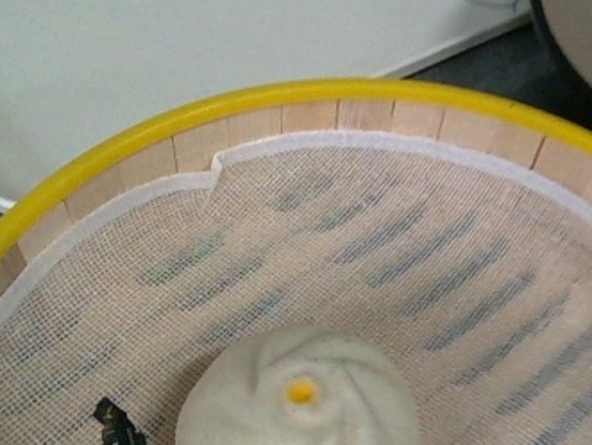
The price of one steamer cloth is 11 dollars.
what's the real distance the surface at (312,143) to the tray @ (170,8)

They're about 16.3 cm apart.

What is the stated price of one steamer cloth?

11 dollars

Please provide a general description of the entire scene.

A round steamer basket with wooden sides and a yellow rim is lined with a white-edged mesh cloth, through which a slatted base can be seen. A pale, pleated bun with a yellow-orange centre rests on the cloth, and a small dark object appears near the lower left. Behind the basket are a pale surface and a darker area.

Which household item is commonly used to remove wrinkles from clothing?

A clothes iron

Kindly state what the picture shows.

The picture shows a pale, pleated bun resting on a mesh cloth inside a round, wooden-sided steamer basket.

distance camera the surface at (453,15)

Roughly 35.7 cm.

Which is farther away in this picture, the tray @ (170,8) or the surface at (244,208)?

The tray @ (170,8) sits farther back.

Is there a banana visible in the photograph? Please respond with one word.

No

